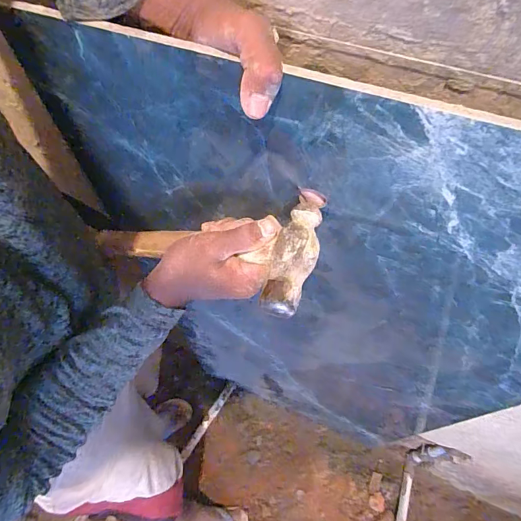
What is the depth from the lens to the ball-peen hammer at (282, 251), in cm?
38.8
